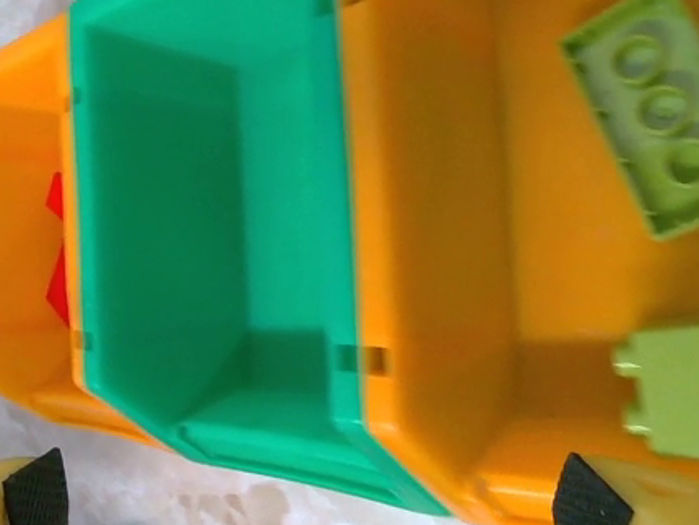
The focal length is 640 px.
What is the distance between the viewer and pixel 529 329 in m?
0.210

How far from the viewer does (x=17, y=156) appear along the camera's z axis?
0.317 meters

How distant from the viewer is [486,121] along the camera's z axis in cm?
20.0

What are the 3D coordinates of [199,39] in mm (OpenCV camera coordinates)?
(-59, -87, 243)

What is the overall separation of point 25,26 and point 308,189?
26.1 cm

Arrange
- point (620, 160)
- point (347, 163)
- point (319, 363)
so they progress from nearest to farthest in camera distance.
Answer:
point (347, 163), point (620, 160), point (319, 363)

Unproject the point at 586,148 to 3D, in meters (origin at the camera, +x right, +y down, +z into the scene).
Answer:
(0.072, -0.035, 0.198)

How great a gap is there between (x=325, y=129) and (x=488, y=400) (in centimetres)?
9.2

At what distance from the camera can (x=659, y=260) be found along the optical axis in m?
0.189

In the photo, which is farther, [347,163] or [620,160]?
[620,160]

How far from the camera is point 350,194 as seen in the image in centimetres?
15.6

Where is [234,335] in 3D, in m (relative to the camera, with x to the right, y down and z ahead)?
(-0.050, 0.031, 0.275)

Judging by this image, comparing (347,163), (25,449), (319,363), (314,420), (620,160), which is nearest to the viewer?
(347,163)

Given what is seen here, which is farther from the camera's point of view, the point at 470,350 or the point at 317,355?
the point at 317,355

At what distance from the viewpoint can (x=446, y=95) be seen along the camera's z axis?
0.580 feet

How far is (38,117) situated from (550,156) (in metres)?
0.258

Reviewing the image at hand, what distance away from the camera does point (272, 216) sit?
0.893ft

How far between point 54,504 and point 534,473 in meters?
0.121

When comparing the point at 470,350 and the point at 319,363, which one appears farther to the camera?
the point at 319,363

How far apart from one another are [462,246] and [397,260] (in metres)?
0.036

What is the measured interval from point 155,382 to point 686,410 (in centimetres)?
17.4

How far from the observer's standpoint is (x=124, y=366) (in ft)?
0.748

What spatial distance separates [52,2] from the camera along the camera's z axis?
37.1 centimetres
